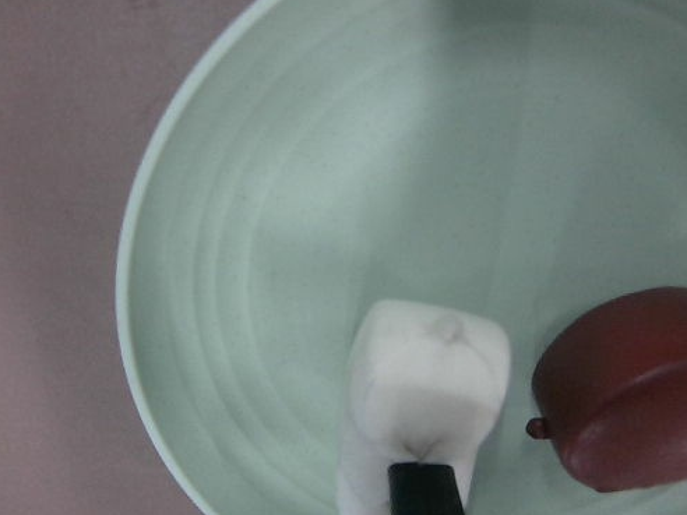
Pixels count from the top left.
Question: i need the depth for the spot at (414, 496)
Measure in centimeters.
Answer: around 13.8 cm

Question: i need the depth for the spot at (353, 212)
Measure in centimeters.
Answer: around 16.9 cm

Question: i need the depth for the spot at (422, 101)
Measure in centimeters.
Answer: around 15.7 cm

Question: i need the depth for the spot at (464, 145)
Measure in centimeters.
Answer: around 16.2 cm

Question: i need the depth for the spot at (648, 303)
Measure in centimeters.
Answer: around 16.7 cm

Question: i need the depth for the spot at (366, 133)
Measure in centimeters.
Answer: around 16.0 cm

